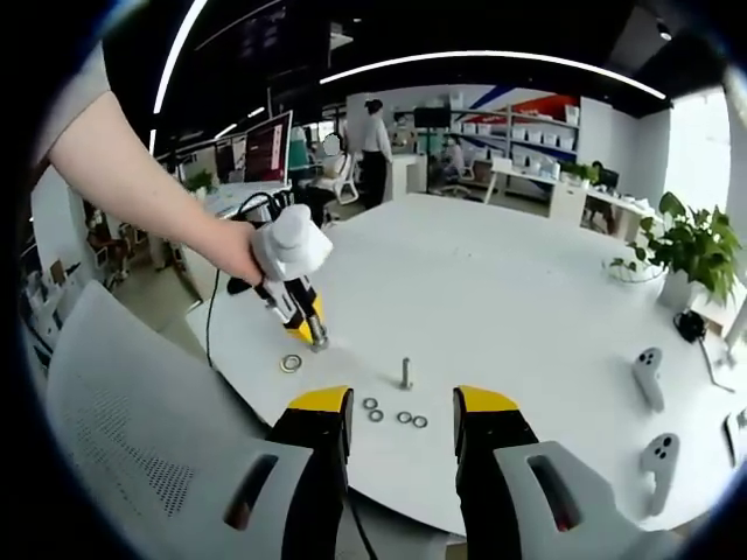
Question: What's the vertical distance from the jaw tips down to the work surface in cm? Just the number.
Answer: 17.1

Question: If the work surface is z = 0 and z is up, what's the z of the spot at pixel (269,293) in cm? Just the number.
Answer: 13.6

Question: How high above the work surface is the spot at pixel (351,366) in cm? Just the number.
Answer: 0.0

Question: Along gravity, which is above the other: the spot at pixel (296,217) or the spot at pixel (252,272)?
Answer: spot at pixel (296,217)

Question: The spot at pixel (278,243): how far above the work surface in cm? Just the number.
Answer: 20.2

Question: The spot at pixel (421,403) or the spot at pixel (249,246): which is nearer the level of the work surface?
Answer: spot at pixel (421,403)

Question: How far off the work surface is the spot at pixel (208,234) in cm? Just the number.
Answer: 22.2

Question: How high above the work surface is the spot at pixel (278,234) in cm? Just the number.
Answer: 21.0

